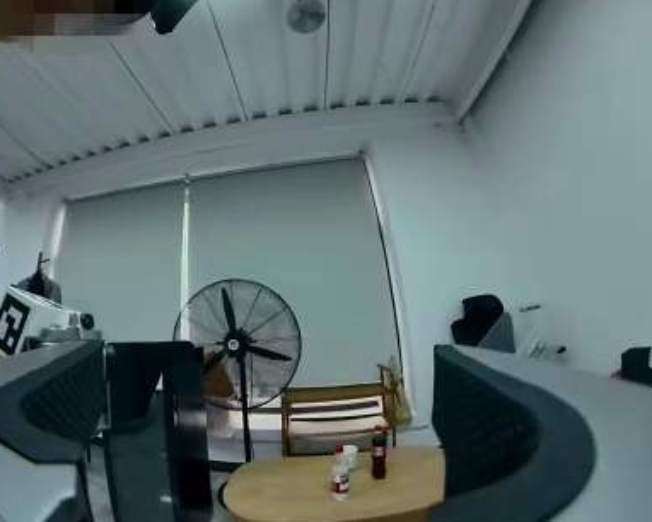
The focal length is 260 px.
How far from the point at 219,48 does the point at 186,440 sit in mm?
2257

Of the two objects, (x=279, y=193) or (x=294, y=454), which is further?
(x=279, y=193)

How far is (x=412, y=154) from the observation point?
7.088 ft

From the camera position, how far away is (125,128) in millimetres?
1660

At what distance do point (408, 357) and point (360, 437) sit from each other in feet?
2.133

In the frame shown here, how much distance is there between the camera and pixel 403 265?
196.0cm

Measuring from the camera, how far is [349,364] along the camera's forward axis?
198.0cm

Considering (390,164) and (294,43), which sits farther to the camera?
(390,164)

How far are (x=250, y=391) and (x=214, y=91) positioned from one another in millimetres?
2166

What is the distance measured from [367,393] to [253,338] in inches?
30.26

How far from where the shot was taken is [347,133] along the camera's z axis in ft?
6.943

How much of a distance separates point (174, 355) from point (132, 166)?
2541 millimetres

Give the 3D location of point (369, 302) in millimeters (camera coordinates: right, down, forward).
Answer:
(343, 328, 2084)

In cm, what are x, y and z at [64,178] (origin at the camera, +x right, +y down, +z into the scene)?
(-278.7, -83.6, 177.1)

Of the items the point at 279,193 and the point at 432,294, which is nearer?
the point at 432,294

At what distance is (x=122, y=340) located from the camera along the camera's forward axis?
1.822 m

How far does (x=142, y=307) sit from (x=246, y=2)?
2463mm

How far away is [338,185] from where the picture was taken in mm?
2256

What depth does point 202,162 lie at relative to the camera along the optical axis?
2049 millimetres

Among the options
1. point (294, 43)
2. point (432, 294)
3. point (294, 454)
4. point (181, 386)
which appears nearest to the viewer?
point (181, 386)

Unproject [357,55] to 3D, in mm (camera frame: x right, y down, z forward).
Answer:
(306, -1458, 1559)

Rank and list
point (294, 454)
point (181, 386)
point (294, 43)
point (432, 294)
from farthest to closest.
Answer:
1. point (432, 294)
2. point (294, 454)
3. point (294, 43)
4. point (181, 386)

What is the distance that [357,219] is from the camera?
220.8 centimetres
